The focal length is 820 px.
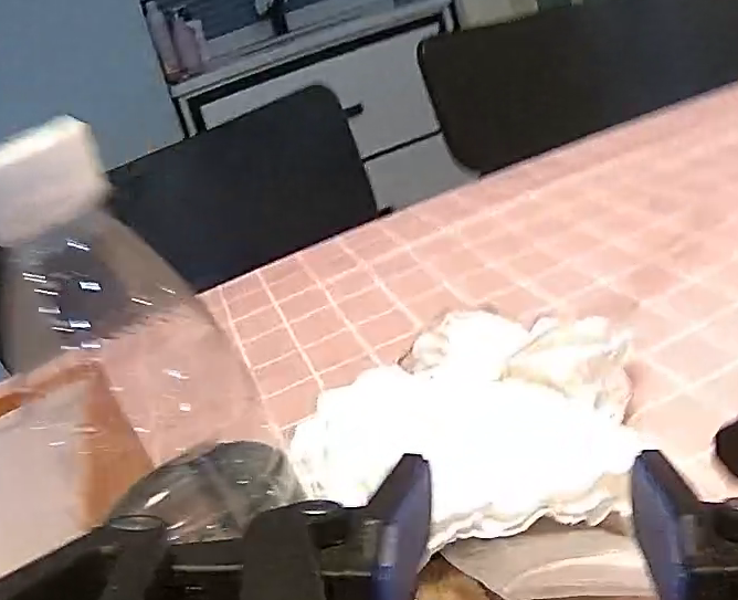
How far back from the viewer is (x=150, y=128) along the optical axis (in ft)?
6.219

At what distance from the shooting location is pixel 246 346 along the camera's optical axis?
599 mm

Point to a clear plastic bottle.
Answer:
(115, 312)

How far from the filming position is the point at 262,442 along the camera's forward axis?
20.4 centimetres

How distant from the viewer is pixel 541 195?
27.08 inches

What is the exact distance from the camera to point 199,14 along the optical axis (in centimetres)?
234.8

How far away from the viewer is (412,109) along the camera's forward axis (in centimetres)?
211.8

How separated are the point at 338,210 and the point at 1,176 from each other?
2.051 ft

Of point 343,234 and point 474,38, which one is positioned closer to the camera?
point 343,234

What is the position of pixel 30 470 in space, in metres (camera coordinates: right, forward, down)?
(-0.160, 0.356, 0.077)

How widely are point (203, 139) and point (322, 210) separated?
0.137 metres

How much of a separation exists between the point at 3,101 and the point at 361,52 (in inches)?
35.48

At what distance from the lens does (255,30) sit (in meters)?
2.415

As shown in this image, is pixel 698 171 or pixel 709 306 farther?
pixel 698 171

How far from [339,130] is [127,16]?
124.7 centimetres

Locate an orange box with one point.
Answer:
(16, 411)

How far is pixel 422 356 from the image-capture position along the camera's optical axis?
0.405 meters

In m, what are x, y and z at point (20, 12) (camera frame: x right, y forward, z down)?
(-0.835, 1.721, -0.640)

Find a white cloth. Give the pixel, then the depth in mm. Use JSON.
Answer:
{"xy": [474, 455], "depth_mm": 271}

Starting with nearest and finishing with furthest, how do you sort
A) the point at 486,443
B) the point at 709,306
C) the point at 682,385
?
1. the point at 486,443
2. the point at 682,385
3. the point at 709,306
